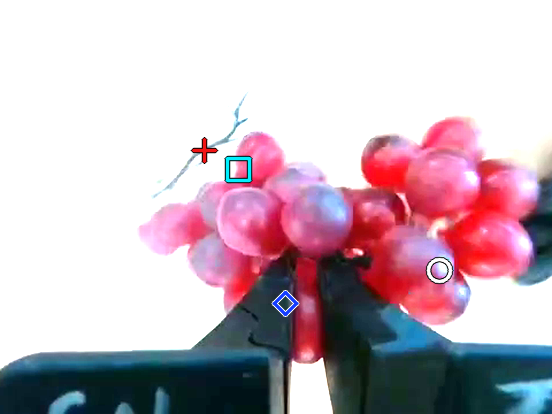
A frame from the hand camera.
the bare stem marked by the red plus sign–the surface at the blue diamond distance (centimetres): 13.0
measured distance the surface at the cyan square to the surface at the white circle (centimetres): 6.7
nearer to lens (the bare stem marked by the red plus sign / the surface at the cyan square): surface at the cyan square
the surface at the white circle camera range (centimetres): 9.0
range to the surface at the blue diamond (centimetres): 7.5
